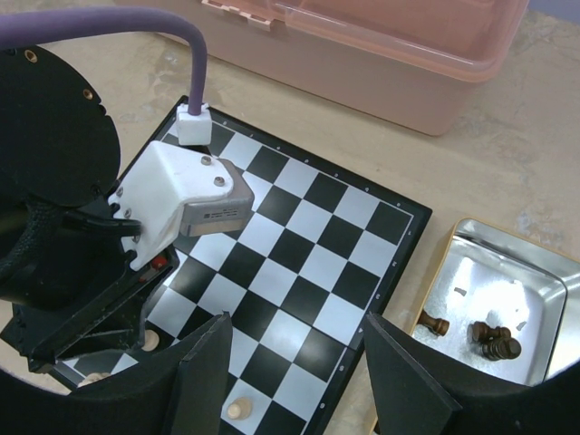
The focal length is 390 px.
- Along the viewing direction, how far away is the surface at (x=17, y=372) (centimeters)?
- I'd estimate 35.2cm.
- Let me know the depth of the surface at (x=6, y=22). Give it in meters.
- The depth is 0.094m.
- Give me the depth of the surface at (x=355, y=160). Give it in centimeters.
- Maybe 39.2cm.
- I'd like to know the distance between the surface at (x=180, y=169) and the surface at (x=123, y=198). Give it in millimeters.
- The distance is about 47mm.
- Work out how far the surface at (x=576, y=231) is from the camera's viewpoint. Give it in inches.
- That's 13.6in.
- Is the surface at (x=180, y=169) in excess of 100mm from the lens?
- Yes.
